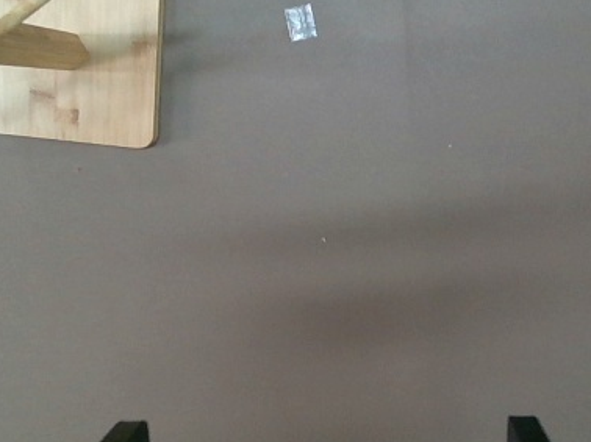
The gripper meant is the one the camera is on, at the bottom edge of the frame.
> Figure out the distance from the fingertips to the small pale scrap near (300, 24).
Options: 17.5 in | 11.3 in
17.5 in
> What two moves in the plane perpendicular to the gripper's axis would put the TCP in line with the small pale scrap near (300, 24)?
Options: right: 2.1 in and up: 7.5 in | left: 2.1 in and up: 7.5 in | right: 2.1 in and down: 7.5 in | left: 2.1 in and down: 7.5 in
left: 2.1 in and up: 7.5 in
